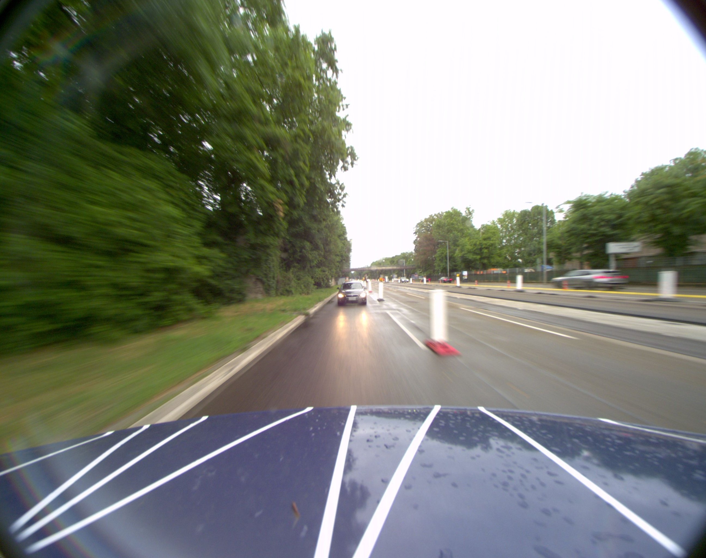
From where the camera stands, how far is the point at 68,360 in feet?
15.4

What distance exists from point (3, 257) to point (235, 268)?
7756mm

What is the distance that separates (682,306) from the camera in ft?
27.1

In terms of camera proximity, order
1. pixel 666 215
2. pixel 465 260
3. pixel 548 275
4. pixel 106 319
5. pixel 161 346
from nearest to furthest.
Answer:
1. pixel 106 319
2. pixel 161 346
3. pixel 666 215
4. pixel 548 275
5. pixel 465 260

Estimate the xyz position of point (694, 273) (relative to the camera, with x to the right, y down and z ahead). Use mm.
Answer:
(26622, -609, 19382)

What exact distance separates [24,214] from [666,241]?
3635 centimetres

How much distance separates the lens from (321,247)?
23.0m

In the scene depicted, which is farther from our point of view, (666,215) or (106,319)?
(666,215)

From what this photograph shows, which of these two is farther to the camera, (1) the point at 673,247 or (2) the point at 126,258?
(1) the point at 673,247

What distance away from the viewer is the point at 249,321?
926 cm

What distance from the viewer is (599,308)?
9.05 metres

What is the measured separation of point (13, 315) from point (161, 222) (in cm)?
299

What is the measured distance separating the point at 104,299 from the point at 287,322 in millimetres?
4891

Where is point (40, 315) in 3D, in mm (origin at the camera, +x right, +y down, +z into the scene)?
(-5731, 605, 4527)

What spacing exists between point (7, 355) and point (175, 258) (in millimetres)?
3176

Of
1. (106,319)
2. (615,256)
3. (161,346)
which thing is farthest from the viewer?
(615,256)

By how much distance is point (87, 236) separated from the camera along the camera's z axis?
15.9ft

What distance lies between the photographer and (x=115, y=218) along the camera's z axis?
541 centimetres

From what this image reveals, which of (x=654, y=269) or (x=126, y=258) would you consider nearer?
(x=126, y=258)

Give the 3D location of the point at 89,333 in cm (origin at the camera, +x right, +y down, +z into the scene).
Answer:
(-566, 110, 529)

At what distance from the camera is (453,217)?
68794 millimetres

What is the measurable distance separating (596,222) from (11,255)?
37.3 metres

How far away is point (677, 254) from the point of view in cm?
2103
